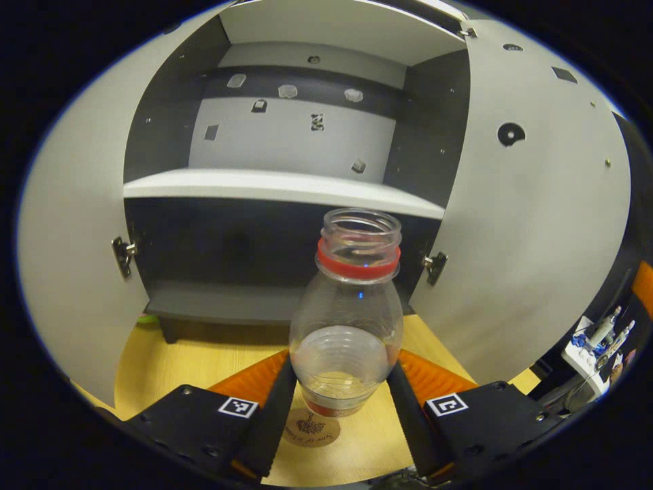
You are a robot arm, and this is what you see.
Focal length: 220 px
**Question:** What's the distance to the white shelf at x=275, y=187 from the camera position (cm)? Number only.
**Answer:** 25.6

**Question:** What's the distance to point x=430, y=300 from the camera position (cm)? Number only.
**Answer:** 31.3

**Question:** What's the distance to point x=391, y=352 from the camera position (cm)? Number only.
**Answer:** 9.6

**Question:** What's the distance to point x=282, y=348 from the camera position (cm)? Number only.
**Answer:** 37.8

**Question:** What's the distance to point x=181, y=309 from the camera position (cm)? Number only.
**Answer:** 26.8

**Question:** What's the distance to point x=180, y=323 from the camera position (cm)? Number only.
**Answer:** 36.7

